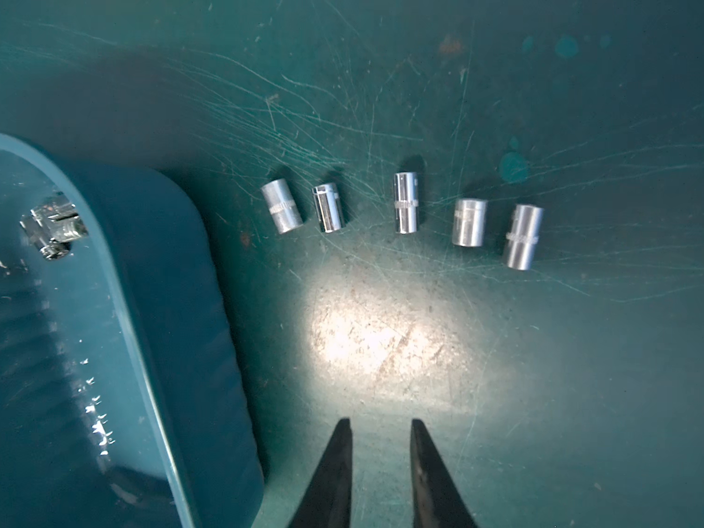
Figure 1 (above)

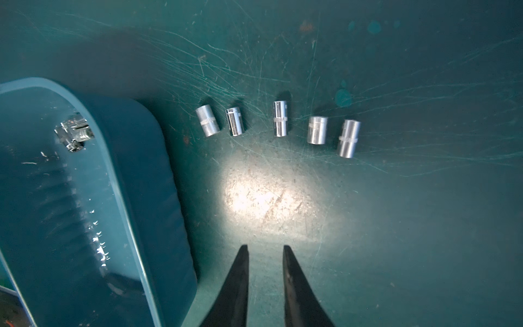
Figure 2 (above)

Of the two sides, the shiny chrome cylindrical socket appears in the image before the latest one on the right.
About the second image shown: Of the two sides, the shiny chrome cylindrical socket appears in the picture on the right.
